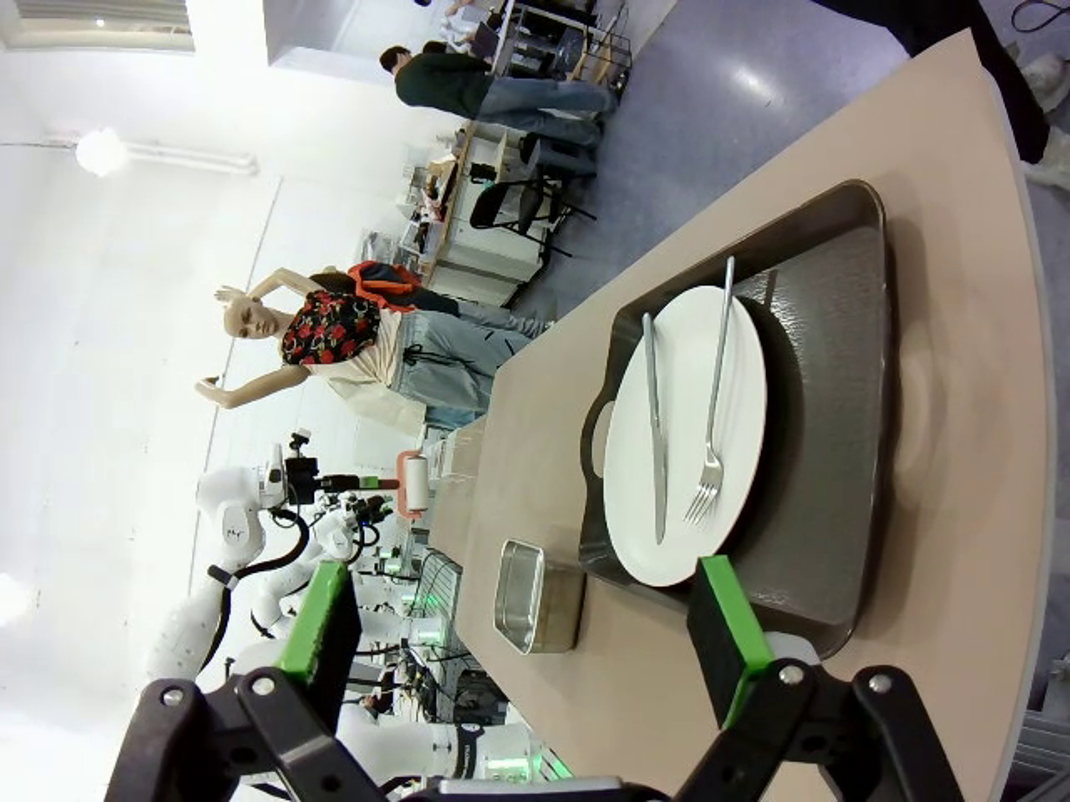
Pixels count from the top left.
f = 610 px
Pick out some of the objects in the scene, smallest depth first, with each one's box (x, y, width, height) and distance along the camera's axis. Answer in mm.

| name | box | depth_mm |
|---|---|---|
| rectangular metal container | [578, 180, 318, 477] | 388 |
| silver fork | [684, 256, 52, 267] | 451 |
| white plate | [604, 287, 163, 299] | 525 |
| silver knife | [642, 312, 25, 233] | 538 |
| rectangular metal container | [495, 540, 90, 113] | 661 |
| mannequin | [196, 269, 334, 157] | 1994 |
| black folding chair | [470, 175, 127, 82] | 3408 |

